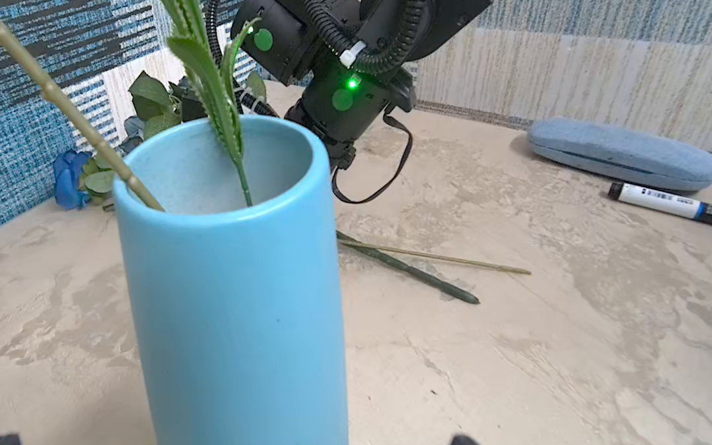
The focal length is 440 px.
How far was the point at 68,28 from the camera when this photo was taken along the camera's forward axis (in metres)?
0.489

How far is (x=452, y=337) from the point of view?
37.7 cm

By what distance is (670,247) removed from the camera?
481mm

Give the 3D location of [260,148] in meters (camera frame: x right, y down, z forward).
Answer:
(-0.038, -0.027, 0.169)

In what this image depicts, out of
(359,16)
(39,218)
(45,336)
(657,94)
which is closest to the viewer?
(359,16)

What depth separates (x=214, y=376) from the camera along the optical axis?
0.439ft

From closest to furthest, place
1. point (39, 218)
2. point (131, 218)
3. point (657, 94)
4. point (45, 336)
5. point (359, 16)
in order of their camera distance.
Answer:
point (131, 218) → point (359, 16) → point (45, 336) → point (39, 218) → point (657, 94)

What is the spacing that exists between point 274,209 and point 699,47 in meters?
0.633

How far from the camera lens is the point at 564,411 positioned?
340 mm

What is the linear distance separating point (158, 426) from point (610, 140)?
0.546m

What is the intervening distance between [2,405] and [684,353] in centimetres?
49.5

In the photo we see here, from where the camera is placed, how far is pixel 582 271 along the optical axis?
44.8cm

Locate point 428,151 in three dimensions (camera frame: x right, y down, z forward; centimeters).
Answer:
(8.2, -8.6, 60.9)

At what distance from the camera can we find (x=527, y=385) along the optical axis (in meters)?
0.351

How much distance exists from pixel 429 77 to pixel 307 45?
18.05 inches

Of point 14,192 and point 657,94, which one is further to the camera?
point 657,94

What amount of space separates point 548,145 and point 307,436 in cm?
49.6

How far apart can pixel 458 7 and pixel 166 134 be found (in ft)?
0.652

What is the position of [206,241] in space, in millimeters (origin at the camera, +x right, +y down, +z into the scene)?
(-40, 5, 112)

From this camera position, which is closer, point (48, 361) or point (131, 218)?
point (131, 218)

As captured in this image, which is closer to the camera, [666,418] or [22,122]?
[666,418]

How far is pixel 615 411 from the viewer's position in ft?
1.132

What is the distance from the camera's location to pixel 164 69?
64.5cm
